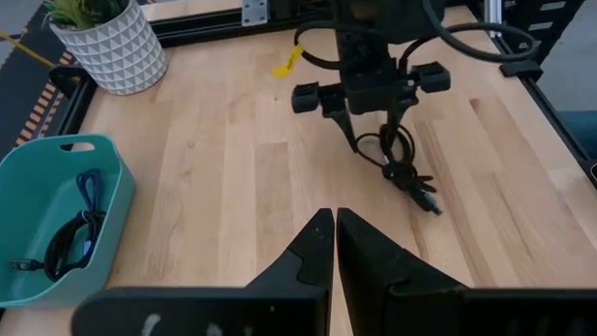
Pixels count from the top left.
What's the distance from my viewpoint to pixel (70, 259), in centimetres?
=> 38.4 cm
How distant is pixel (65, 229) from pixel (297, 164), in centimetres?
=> 29.9 cm
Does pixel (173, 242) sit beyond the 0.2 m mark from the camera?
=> yes
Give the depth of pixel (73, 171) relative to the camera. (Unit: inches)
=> 17.6 in
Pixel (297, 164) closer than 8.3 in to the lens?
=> no
